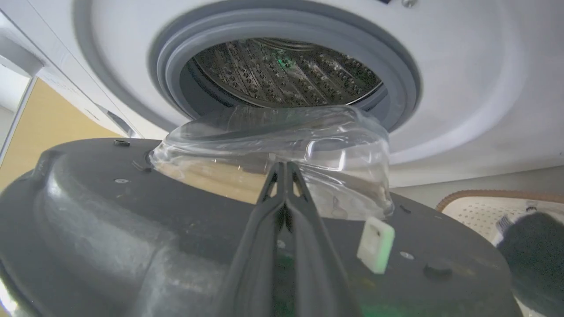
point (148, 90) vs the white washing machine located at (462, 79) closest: white washing machine located at (462, 79)
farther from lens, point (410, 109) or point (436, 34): point (410, 109)
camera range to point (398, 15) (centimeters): 14.7
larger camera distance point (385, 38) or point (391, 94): point (391, 94)
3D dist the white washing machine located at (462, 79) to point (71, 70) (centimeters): 41.1
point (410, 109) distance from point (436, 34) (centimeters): 11.2
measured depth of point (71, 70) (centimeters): 23.5
